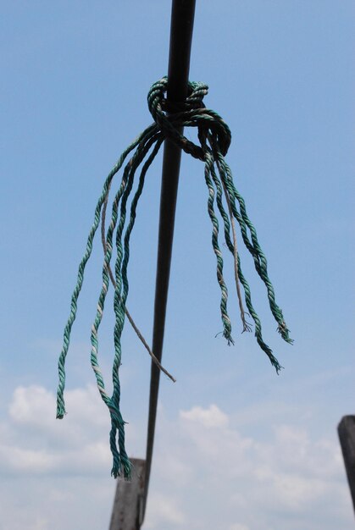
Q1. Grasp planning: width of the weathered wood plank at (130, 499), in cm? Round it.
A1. 9 cm

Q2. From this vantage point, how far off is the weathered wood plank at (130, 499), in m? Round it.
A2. 2.59 m

